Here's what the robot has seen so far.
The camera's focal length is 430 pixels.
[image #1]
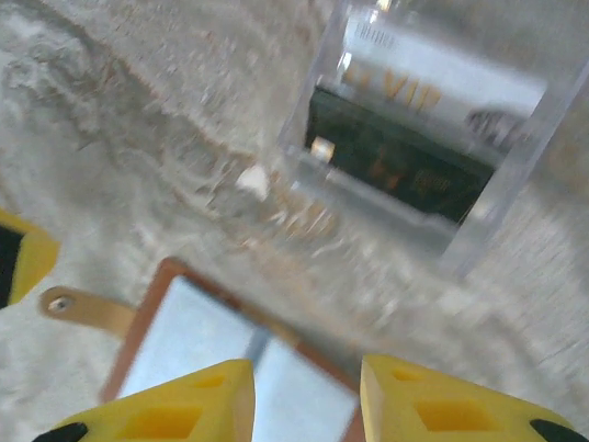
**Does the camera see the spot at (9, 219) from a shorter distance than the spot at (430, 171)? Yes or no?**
No.

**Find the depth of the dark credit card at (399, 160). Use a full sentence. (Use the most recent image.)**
In camera coordinates, the dark credit card at (399, 160) has a depth of 19.0 centimetres.

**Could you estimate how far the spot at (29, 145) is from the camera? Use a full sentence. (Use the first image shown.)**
The distance between the lens and the spot at (29, 145) is 31.1 centimetres.

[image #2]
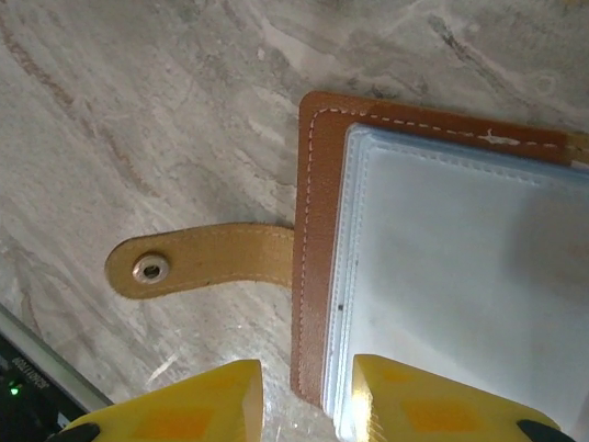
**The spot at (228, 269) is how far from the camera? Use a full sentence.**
Along the camera's viewing axis, the spot at (228, 269) is 13.6 centimetres out.

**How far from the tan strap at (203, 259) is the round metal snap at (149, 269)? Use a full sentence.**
The round metal snap at (149, 269) and the tan strap at (203, 259) are 1.6 centimetres apart.

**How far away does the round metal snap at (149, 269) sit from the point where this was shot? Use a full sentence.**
Relative to the camera, the round metal snap at (149, 269) sits at a depth of 12.0 centimetres.

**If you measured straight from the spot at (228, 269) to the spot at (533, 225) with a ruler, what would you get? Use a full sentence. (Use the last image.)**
A straight line from the spot at (228, 269) to the spot at (533, 225) would be 8.8 centimetres long.

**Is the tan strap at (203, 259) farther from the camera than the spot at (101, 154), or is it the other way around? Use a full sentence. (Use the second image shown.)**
Of the tan strap at (203, 259) and the spot at (101, 154), the one farther from the camera is the spot at (101, 154).

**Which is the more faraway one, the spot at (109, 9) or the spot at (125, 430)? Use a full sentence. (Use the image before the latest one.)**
As for the spot at (109, 9) and the spot at (125, 430), the farther away is the spot at (109, 9).

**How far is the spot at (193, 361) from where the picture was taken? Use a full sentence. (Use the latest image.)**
The distance between the lens and the spot at (193, 361) is 19.2 centimetres.

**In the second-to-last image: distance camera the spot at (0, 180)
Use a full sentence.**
Along the camera's viewing axis, the spot at (0, 180) is 31.8 centimetres out.

